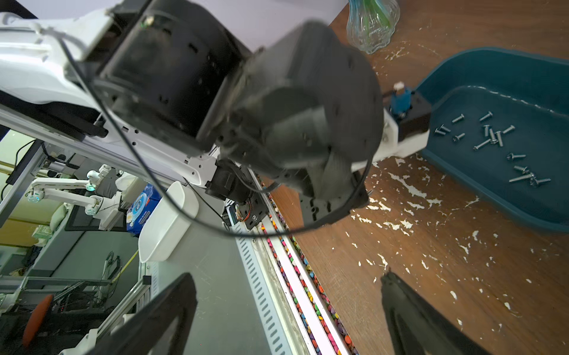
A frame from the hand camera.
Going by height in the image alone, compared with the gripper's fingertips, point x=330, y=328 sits lower.
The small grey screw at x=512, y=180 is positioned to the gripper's right.
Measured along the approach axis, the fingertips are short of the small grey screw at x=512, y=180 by 16.8 cm.
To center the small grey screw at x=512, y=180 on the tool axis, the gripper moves 29.5 cm to the right and 3.8 cm down.
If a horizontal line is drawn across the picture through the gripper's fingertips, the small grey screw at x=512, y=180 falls above it.
